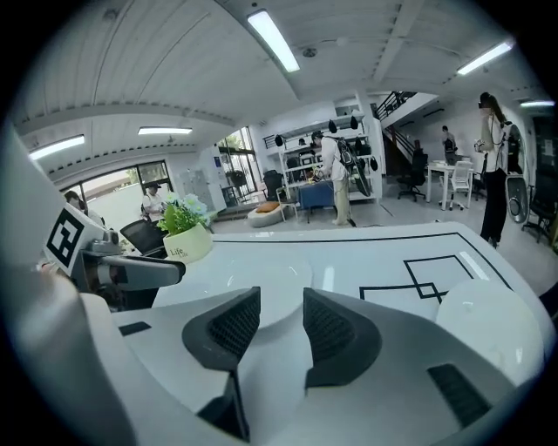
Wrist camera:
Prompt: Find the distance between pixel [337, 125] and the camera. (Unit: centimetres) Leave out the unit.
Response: 231.0

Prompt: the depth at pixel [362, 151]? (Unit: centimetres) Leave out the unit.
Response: 219.4

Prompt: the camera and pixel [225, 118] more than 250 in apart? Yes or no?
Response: no

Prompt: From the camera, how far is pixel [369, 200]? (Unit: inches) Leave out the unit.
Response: 106.0

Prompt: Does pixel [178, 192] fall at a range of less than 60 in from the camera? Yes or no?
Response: no

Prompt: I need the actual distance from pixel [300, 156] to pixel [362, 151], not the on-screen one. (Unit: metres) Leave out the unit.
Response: 1.335

